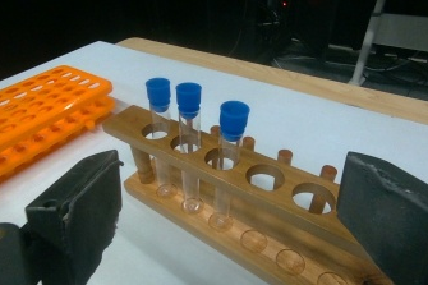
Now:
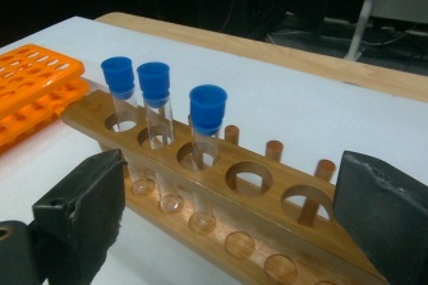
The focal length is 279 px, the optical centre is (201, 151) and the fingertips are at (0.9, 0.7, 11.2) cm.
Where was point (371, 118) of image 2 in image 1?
[370, 135]
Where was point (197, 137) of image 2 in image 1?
[223, 144]
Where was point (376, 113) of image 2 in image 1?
[375, 131]
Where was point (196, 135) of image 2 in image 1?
[222, 142]
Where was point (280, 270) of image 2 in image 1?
[290, 262]
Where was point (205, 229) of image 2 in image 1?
[223, 227]
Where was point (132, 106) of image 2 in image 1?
[165, 119]
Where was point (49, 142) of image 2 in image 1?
[79, 151]
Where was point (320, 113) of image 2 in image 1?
[324, 129]
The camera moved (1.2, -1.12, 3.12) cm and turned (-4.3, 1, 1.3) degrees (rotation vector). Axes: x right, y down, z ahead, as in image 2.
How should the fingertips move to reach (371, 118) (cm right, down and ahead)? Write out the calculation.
In image 1: (370, 135)
Lens distortion: small
Without the rotation = (370, 135) rotated by (4.3, -1, -1.3) degrees = (364, 110)
Disparity in y = 110 - 118 = -8 px, too small to triangulate
Depth by eye ≈ 28.8 cm
Right of the camera ≈ 17.7 cm
Down from the camera ≈ -3.5 cm
Offset = (right, down, depth) - fingertips = (17.7, -3.5, 28.8) - (0.9, 0.7, 11.2) = (16.8, -4.2, 17.6) cm
Would the fingertips close on that exact spot? no
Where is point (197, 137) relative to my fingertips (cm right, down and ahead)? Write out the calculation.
In image 1: (223, 144)
Lens distortion: small
Without the rotation = (223, 144) rotated by (4.3, -1, -1.3) degrees = (218, 123)
Disparity in x = 218 - 197 = 21 px
Pixels from centre = 218 - 201 = 17 px
Depth = (focal length · move right - pixels from centre · move ahead) / disparity = (279 · 1.2 - 17 · 3.12) / 21 = (334.8 - 53.04) / 21 = 281.76 / 21 = 13.4 cm
Right of the camera = (x - centre x) · depth / focal length = (197 - 201) · 13.4 / 279 = -0.2 cm
Down from the camera = (y - centre y) · depth / focal length = (137 - 151) · 13.4 / 279 = -0.7 cm
Offset = (right, down, depth) - fingertips = (-0.2, -0.7, 13.4) - (0.9, 0.7, 11.2) = (-1.1, -1.4, 2.2) cm
Would the fingertips close on that exact spot? no
